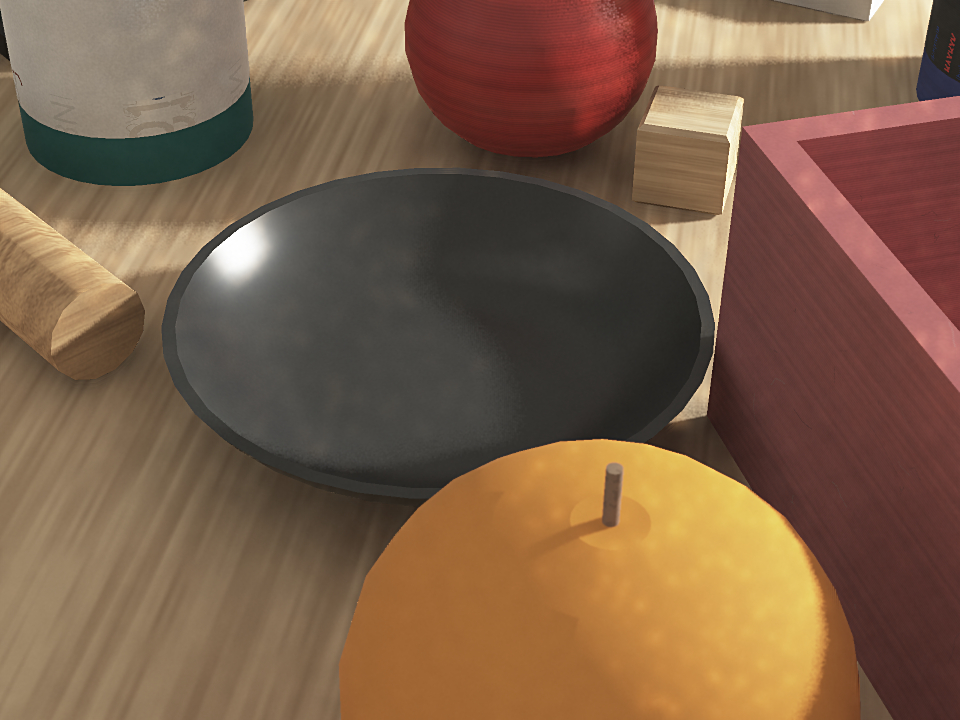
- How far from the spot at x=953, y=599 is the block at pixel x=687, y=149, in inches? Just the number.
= 7.2
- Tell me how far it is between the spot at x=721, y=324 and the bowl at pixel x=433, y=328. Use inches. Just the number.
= 2.9
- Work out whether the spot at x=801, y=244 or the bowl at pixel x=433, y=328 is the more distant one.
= bowl at pixel x=433, y=328
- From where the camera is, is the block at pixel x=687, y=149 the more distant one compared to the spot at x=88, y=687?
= yes
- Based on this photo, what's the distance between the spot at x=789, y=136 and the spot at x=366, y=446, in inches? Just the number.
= 4.4
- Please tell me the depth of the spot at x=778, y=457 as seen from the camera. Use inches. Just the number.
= 13.1
